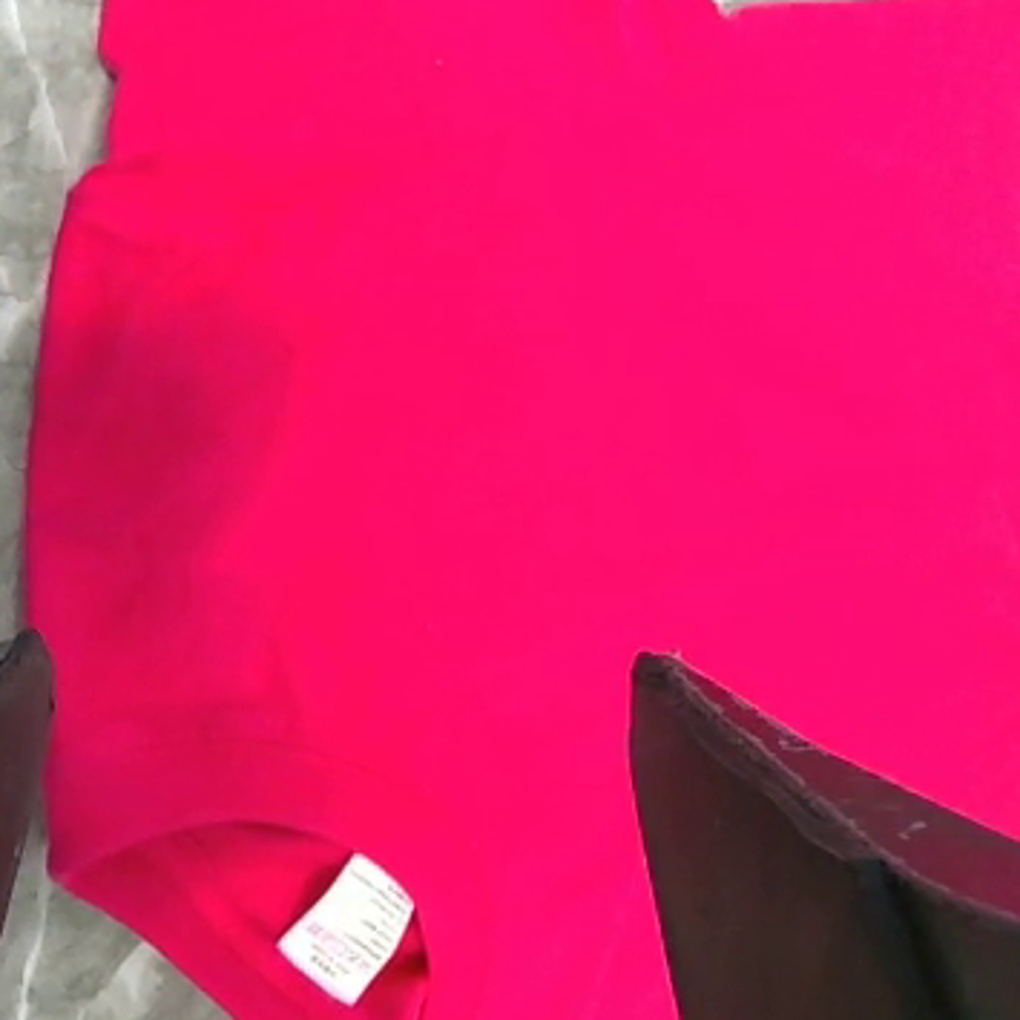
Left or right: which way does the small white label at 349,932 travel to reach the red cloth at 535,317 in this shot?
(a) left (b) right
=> (b)
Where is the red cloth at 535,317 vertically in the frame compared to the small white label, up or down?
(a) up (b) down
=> (a)
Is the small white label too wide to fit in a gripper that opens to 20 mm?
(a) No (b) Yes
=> (b)
